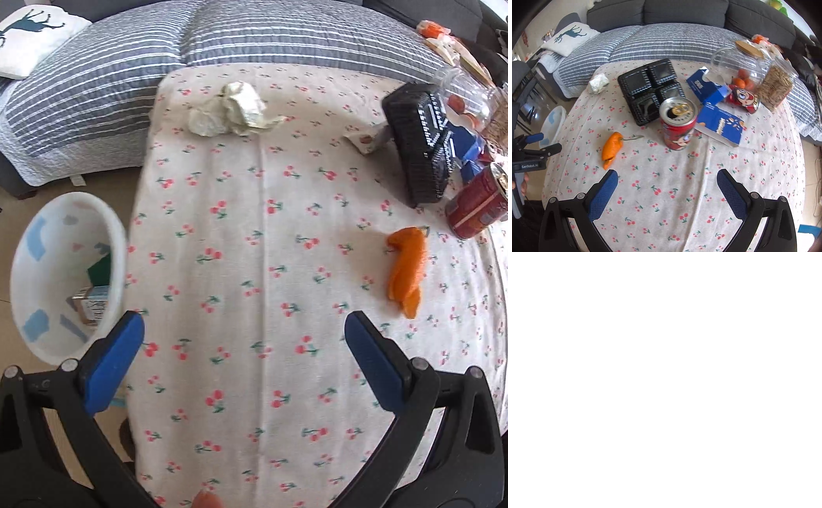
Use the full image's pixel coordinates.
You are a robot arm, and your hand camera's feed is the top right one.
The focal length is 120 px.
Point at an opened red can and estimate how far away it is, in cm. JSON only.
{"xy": [679, 124], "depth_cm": 14.6}
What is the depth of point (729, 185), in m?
0.081
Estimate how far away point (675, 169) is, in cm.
20.1
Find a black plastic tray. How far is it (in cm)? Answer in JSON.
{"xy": [651, 90], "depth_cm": 20.7}
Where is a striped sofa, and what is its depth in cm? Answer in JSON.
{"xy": [667, 44], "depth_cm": 33.9}
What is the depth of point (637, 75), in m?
0.190
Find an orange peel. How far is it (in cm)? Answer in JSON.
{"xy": [611, 148], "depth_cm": 20.2}
